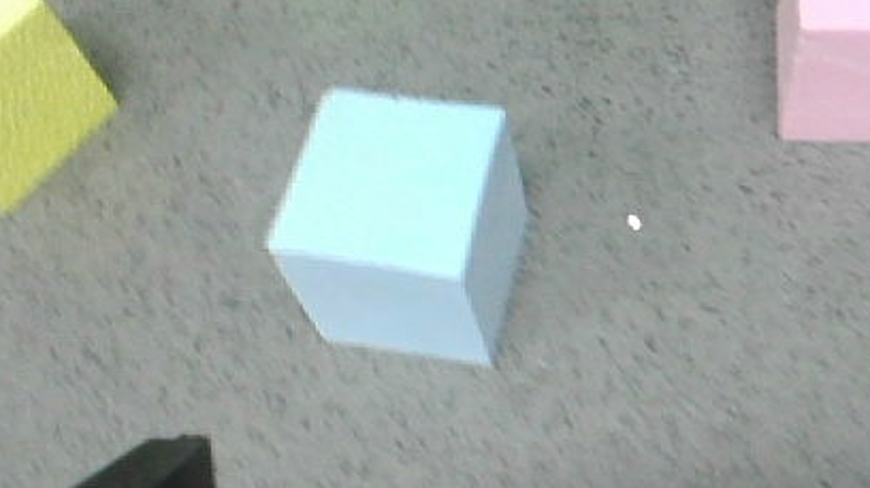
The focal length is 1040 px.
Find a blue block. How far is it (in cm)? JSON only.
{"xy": [399, 224], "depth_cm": 30.5}
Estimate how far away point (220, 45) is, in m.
0.426
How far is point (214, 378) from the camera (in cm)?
35.2
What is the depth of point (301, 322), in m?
0.360
